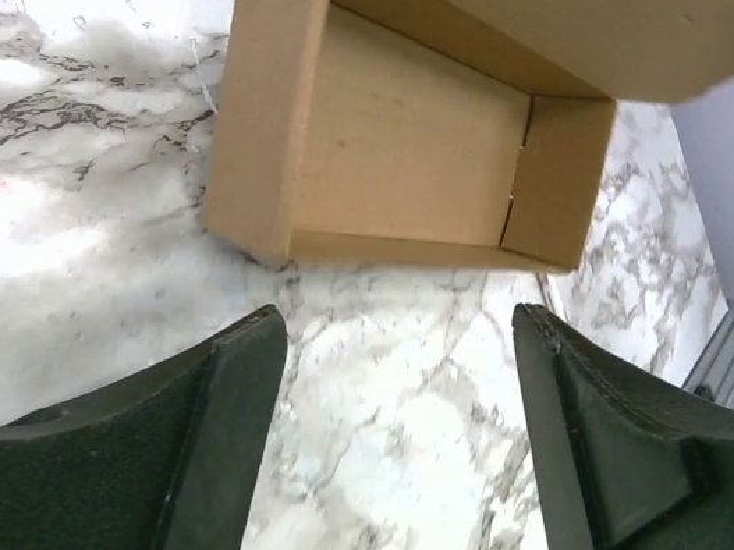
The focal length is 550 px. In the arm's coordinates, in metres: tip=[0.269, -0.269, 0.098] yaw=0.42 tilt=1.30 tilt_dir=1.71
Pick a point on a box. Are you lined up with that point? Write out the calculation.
Box: at (428, 67)
Where the gripper would land, going straight down: (246, 348)
Gap right in the image ≈ 0.052 m
Gap up in the image ≈ 0.126 m
Image right, in the arm's axes = (cos(yaw), sin(yaw)) = (cos(0.42), sin(0.42)) = (0.913, 0.408)
Image up, in the arm's axes = (-sin(yaw), cos(yaw)) = (-0.408, 0.913)
Move = gap right · image right + gap up · image up = 0.052 · (0.913, 0.408) + 0.126 · (-0.408, 0.913) = (-0.004, 0.136) m
New position = tip + move = (0.269, -0.269) + (-0.004, 0.136) = (0.265, -0.133) m
Length of the move = √((-0.004)² + 0.136²) = 0.136 m
Lined up (within 0.02 m)? 0.136 ≥ 0.02, so no
